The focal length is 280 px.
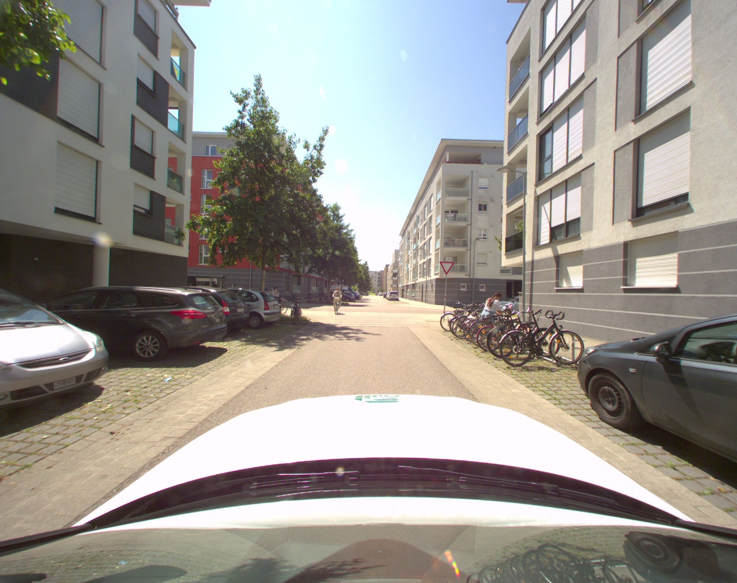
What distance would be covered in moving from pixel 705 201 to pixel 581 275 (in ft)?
13.5

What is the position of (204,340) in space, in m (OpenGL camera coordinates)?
(-3.66, -1.09, -5.96)

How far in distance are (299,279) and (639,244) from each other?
125 ft

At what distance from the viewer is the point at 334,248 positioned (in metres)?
32.2

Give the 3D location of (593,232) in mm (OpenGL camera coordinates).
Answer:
(7325, 1900, -9204)

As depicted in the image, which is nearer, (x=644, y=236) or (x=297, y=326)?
(x=644, y=236)

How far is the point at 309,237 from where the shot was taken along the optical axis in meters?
13.4

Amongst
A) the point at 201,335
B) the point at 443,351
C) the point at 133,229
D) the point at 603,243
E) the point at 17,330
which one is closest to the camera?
the point at 17,330

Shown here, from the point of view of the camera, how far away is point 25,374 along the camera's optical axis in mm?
3089

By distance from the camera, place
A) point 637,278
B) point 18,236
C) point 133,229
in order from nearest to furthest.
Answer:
point 637,278 < point 18,236 < point 133,229

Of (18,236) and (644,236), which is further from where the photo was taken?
(18,236)

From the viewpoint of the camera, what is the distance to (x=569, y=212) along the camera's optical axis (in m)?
10.6

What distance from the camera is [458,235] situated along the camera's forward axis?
33607 millimetres

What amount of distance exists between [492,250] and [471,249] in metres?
2.36

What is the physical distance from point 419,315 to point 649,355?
15.8 meters

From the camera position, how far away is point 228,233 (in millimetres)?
12527

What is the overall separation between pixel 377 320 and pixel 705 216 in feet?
38.3

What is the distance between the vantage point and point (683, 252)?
6503mm

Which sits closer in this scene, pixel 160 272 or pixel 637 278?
pixel 637 278

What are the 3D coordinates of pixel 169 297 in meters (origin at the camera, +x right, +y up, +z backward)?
(-4.37, -0.17, -5.88)

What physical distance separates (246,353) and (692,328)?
7298mm

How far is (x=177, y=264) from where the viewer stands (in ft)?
49.9

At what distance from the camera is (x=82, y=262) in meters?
11.5
